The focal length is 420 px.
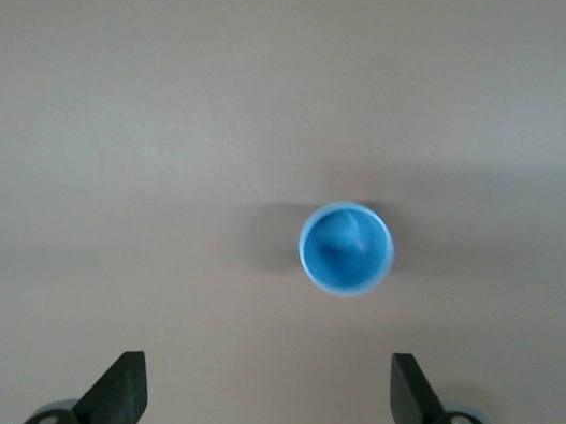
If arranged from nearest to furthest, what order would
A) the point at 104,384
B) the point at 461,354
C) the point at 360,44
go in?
1. the point at 104,384
2. the point at 360,44
3. the point at 461,354

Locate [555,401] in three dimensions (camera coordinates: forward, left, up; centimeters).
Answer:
(49.5, -33.6, -23.4)

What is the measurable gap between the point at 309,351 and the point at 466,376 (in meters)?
0.19

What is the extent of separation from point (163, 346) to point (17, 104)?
32.2 centimetres

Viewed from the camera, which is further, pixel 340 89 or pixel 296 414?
pixel 296 414

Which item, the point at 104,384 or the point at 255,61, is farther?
the point at 255,61

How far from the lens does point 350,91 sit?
0.46m

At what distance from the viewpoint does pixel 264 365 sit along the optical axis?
499mm

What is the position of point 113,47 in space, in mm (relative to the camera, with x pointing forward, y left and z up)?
(462, 186, 180)

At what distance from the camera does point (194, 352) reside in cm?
49.9

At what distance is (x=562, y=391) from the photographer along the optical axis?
1.617ft

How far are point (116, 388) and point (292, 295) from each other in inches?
14.57

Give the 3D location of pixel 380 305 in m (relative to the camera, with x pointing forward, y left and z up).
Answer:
(0.487, -0.116, -0.111)

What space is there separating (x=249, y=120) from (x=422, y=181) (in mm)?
207

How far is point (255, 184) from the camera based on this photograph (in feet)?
1.56

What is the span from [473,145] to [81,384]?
1.787 ft

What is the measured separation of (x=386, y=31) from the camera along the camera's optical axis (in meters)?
0.45

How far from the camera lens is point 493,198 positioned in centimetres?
46.9

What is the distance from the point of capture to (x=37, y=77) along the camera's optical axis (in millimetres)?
468

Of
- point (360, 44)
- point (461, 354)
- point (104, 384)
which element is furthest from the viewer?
point (461, 354)

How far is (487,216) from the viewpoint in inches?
18.56

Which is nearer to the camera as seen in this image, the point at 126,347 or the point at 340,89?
the point at 340,89

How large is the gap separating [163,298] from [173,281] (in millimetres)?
24
